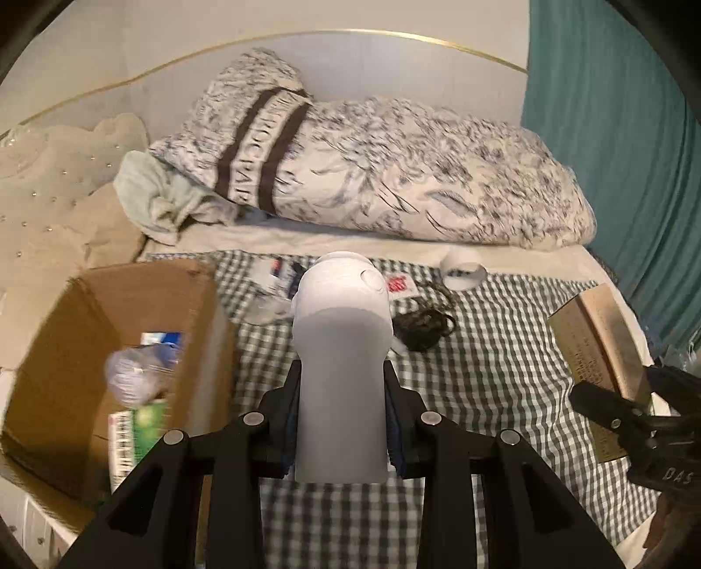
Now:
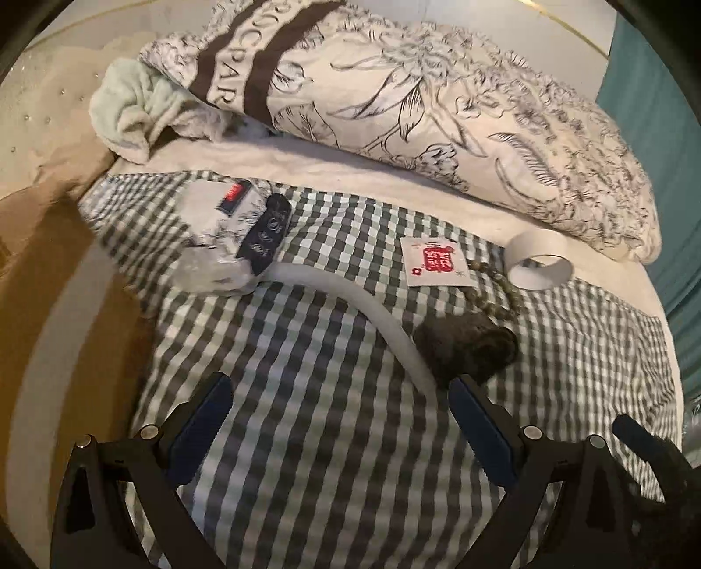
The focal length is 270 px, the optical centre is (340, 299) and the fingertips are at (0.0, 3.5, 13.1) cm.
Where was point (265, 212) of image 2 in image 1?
[296, 274]
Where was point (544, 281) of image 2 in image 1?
[472, 282]
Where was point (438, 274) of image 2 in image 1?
[398, 293]
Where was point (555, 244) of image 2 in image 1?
[465, 258]
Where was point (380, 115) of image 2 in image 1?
[347, 202]
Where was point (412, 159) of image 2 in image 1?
[371, 225]
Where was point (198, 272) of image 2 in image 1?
[266, 310]
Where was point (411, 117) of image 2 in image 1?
[366, 199]
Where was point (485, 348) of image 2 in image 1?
[435, 328]
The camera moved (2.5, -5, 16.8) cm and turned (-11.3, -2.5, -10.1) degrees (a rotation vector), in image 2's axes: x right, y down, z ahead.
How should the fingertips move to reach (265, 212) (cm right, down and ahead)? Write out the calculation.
In image 1: (296, 274)
Lens distortion: too large to triangulate
Estimated depth ≈ 20.9 cm
Right of the camera ≈ -6.2 cm
Down from the camera ≈ -7.2 cm
Offset = (right, down, depth) - fingertips = (-6.2, -7.2, 20.9) - (0.0, 3.5, 13.1) = (-6.2, -10.7, 7.8) cm
Between the fingers? no
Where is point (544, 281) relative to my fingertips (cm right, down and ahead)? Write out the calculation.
In image 1: (472, 282)
Lens distortion: too large to triangulate
Estimated depth ≈ 24.8 cm
Right of the camera ≈ 23.7 cm
Down from the camera ≈ -2.1 cm
Offset = (right, down, depth) - fingertips = (23.7, -2.1, 24.8) - (0.0, 3.5, 13.1) = (23.7, -5.6, 11.7) cm
Between the fingers? no
